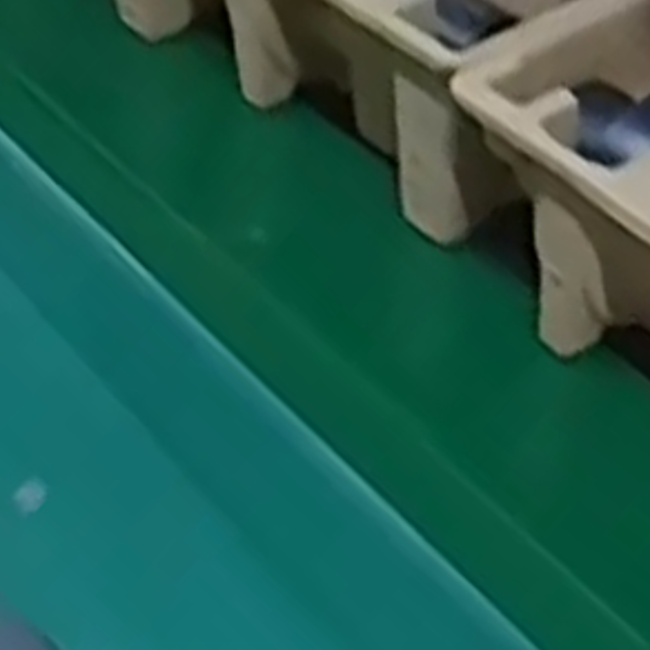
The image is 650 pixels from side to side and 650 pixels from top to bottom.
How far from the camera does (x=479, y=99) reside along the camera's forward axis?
62.4 centimetres

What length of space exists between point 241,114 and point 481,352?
0.194 m

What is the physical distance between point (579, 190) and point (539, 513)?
6.38 inches

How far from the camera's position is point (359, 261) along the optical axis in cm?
73.5

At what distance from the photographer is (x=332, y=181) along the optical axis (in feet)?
2.467

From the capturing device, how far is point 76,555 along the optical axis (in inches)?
23.20

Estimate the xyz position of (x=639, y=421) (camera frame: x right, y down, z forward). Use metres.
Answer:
(0.137, 0.042, 0.669)

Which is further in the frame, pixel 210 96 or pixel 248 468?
pixel 210 96

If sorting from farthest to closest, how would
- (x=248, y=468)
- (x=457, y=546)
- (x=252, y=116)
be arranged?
1. (x=252, y=116)
2. (x=457, y=546)
3. (x=248, y=468)

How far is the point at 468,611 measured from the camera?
1.837ft

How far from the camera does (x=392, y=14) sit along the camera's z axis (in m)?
0.669

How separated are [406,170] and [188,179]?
159 millimetres

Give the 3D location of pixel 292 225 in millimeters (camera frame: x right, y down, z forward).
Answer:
(-16, -48, 755)

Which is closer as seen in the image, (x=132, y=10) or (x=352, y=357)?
(x=352, y=357)

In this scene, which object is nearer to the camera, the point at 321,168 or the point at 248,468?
the point at 248,468

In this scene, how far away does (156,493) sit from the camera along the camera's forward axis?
599 millimetres

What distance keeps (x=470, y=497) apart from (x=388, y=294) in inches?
4.04

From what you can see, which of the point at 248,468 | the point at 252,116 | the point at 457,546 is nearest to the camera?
the point at 248,468

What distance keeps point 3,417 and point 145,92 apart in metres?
0.298

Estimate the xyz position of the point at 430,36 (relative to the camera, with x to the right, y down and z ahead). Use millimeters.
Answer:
(44, -119, 657)

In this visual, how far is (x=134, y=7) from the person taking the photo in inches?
33.32

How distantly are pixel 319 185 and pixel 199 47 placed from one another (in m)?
0.134

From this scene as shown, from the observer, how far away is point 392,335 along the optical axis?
0.724 meters
